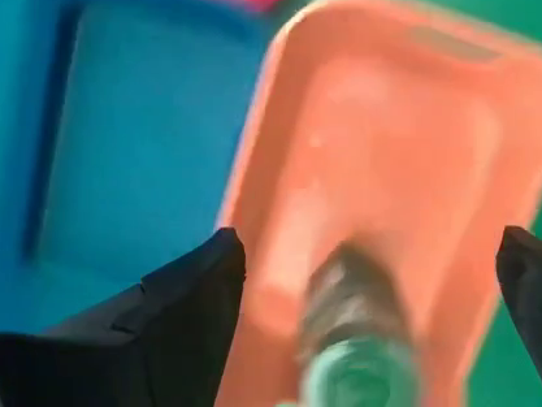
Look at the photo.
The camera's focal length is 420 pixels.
Operator: Along the tool's pointing axis, how far past the tip is the blue tray at (42, 161)?
Robot: 144 millimeters
Operator: Which direction and how far sideways to align the fingertips with the blue tray at (42, 161)?
Robot: Left 186 millimeters
